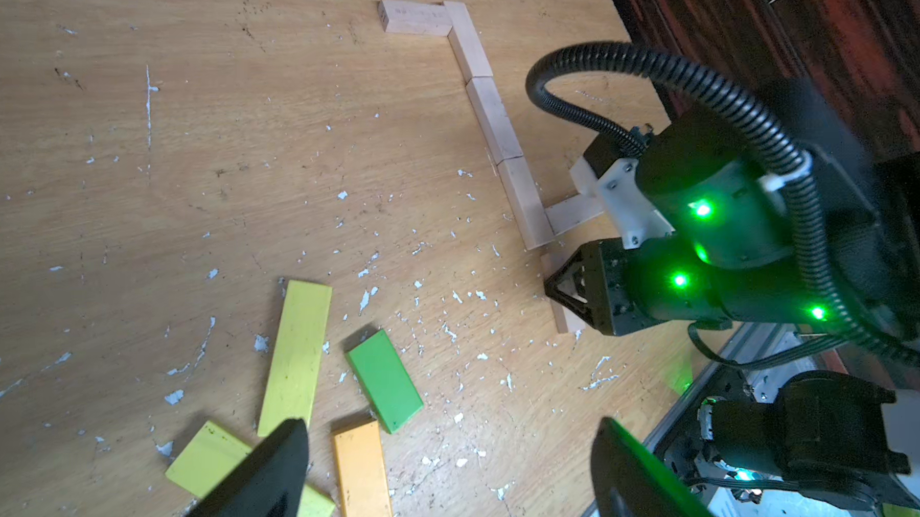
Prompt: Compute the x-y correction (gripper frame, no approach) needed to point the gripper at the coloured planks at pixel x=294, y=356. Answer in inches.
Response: 3.7 inches to the left, 2.9 inches down

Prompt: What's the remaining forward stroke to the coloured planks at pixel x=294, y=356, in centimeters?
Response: Around 10.3 centimeters

